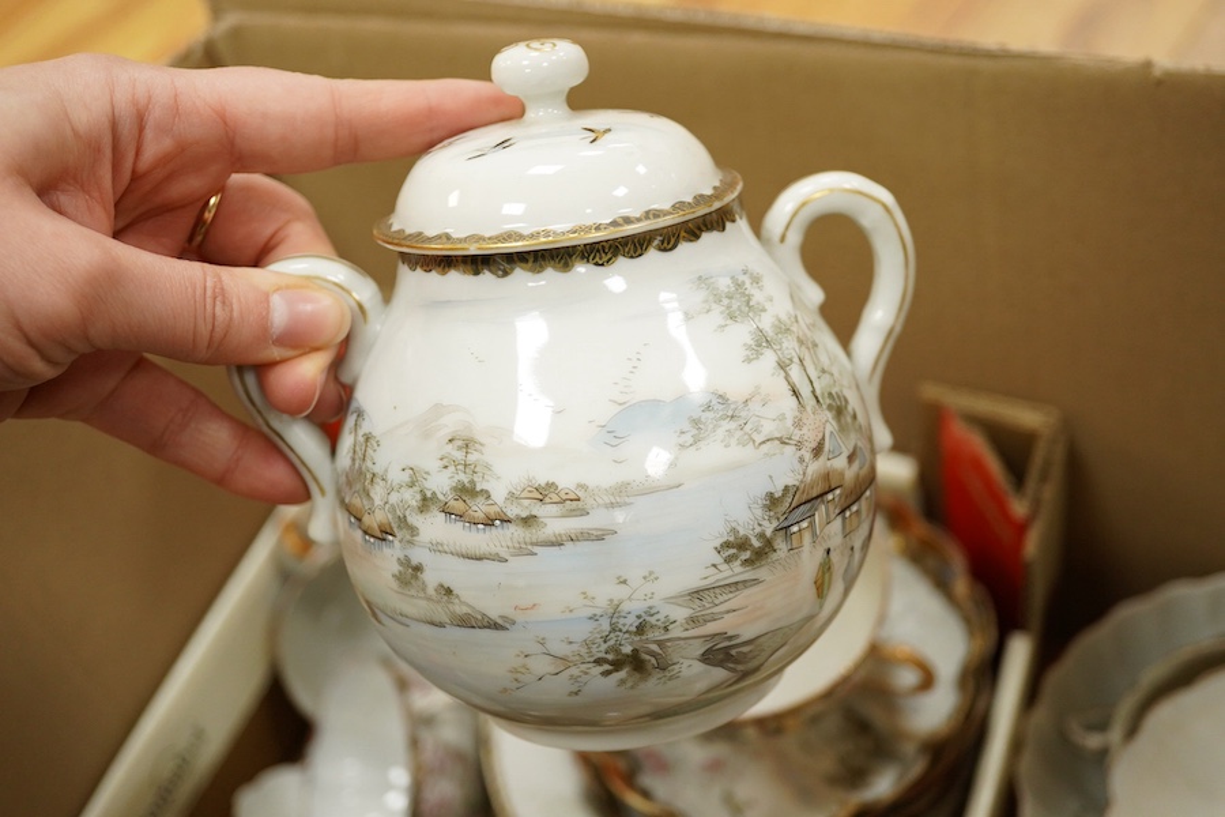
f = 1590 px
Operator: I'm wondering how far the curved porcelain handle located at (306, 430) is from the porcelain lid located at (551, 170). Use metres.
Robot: 0.081 metres
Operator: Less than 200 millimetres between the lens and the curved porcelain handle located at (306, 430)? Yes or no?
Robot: no
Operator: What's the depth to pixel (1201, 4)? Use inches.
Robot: 16.1 inches
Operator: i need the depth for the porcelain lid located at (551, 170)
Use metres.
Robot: 0.300 metres
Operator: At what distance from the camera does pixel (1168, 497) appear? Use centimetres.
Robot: 45.0 centimetres
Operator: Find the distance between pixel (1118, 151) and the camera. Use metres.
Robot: 0.399 metres
